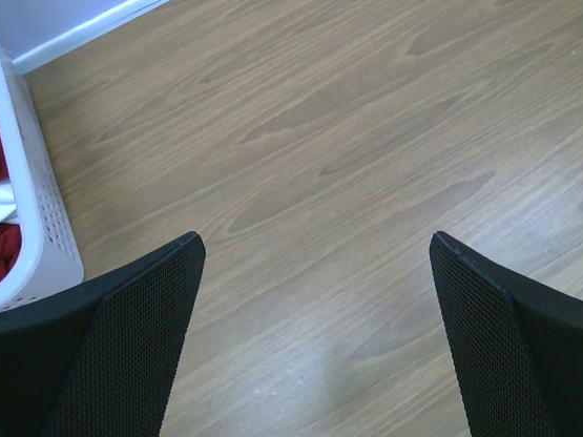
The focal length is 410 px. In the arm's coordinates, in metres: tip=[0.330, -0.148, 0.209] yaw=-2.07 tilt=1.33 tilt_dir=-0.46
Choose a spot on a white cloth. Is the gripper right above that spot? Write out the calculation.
White cloth: at (3, 194)
Going straight down, the gripper lands at: (357, 321)
Gap right in the image ~ -0.293 m
Gap up in the image ~ 0.098 m
Image right, in the arm's axes = (cos(yaw), sin(yaw)) = (cos(-2.07), sin(-2.07)) = (-0.479, -0.878)
Image up, in the arm's axes = (-sin(yaw), cos(yaw)) = (0.878, -0.479)
Move = gap right * image right + gap up * image up = -0.293 * (-0.479, -0.878) + 0.098 * (0.878, -0.479) = (0.226, 0.210) m
Goal = tip + move = (0.330, -0.148) + (0.226, 0.210) = (0.556, 0.062) m
Length of the move = sqrt(0.226**2 + 0.210**2) = 0.309 m
Lined up (within 0.02 m)? 0.309 >= 0.02, so no
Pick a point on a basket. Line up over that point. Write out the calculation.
Basket: at (47, 268)
Going straight down, the gripper lands at: (357, 321)
Gap right in the image ~ -0.210 m
Gap up in the image ~ 0.027 m
Image right, in the arm's axes = (cos(yaw), sin(yaw)) = (cos(-2.07), sin(-2.07)) = (-0.479, -0.878)
Image up, in the arm's axes = (-sin(yaw), cos(yaw)) = (0.878, -0.479)
Move = gap right * image right + gap up * image up = -0.210 * (-0.479, -0.878) + 0.027 * (0.878, -0.479) = (0.124, 0.171) m
Goal = tip + move = (0.330, -0.148) + (0.124, 0.171) = (0.454, 0.023) m
Length of the move = sqrt(0.124**2 + 0.171**2) = 0.211 m
Lined up to begin with (within 0.02 m)? 0.211 >= 0.02, so no
